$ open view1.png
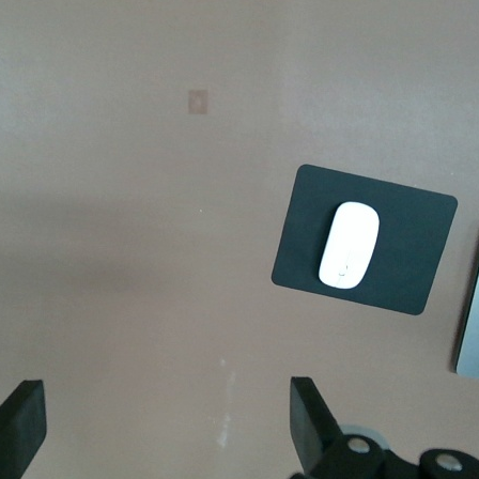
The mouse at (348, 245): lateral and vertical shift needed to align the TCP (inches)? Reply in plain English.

Roughly 7.9 inches to the right and 0.4 inches up.

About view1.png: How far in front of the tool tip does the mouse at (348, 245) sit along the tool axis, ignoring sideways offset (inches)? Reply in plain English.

13.9 inches along the approach axis.

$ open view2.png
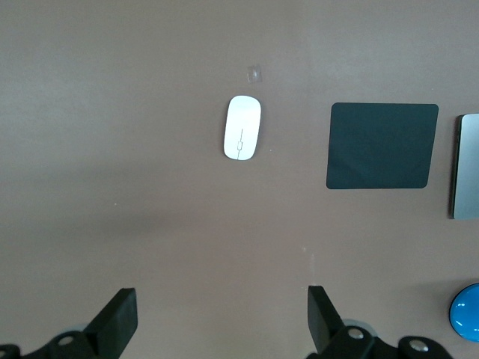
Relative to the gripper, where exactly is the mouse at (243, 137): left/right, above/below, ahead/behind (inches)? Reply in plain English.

That's 0.5 inches to the right, 4.3 inches up and 14.2 inches forward.

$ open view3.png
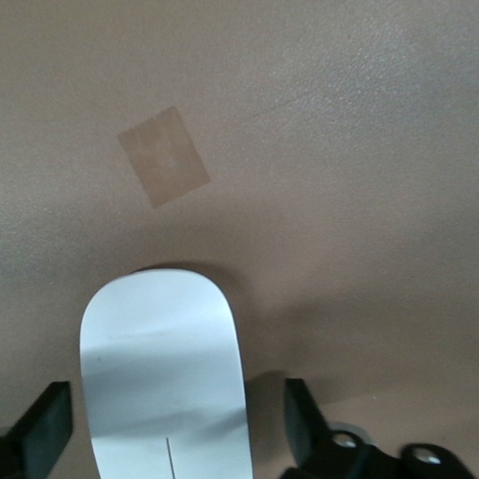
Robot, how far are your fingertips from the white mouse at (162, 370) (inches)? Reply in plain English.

Roughly 1.2 inches.

